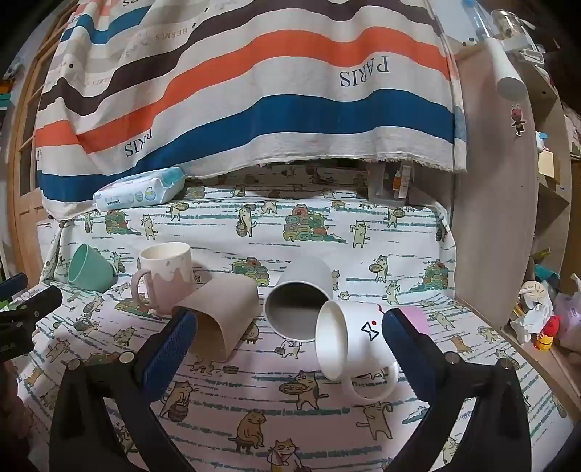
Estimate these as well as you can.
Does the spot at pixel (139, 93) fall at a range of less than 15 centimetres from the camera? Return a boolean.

false

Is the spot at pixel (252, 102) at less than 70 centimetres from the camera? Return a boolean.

true

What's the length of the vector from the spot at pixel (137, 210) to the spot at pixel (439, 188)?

62.6 centimetres

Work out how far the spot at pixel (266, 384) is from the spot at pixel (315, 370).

5.3 centimetres

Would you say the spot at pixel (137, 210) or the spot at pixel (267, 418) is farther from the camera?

the spot at pixel (137, 210)

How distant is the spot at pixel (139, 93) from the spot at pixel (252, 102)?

30.6 centimetres

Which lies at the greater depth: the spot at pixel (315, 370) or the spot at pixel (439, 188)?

the spot at pixel (439, 188)

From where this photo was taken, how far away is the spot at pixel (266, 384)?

18.8 centimetres

